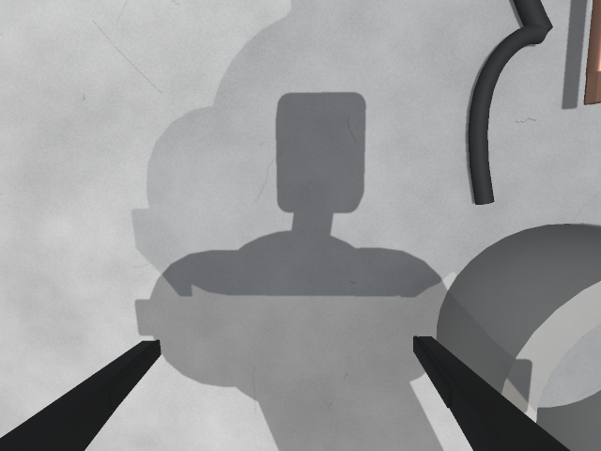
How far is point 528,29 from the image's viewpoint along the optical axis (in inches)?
4.28

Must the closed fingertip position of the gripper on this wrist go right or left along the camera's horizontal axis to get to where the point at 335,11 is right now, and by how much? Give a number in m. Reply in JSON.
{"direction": "right", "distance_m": 0.019}

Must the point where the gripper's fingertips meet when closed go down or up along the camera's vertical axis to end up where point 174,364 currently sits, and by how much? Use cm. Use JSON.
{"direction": "down", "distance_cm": 2.5}

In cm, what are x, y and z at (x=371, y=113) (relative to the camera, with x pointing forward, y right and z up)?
(12.3, 2.9, 4.6)

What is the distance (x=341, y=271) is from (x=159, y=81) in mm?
113

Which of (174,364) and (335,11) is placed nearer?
(335,11)

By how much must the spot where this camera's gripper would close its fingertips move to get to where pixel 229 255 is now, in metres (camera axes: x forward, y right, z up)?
(0.028, -0.027, 0.030)

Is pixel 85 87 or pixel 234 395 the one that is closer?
pixel 85 87

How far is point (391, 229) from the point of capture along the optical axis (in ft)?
0.428

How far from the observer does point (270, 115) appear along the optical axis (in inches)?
4.94

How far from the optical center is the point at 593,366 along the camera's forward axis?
5.32 inches

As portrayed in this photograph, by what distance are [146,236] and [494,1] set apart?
17.2cm

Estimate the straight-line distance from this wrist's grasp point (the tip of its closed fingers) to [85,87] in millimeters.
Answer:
135

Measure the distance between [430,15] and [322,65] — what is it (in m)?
0.045

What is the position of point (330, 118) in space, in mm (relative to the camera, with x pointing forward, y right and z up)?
(124, 12, 44)

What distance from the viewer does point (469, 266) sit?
0.129 meters

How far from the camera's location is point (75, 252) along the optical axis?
0.465 feet

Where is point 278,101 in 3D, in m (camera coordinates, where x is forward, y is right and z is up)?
(0.124, -0.009, 0.052)

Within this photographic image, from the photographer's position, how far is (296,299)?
0.139 m

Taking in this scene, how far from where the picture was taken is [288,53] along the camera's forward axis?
0.397 feet

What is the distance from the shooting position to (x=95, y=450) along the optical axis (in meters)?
0.160

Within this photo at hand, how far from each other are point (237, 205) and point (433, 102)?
0.092m

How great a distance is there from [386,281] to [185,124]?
0.111 metres

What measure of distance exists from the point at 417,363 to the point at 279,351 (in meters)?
0.065
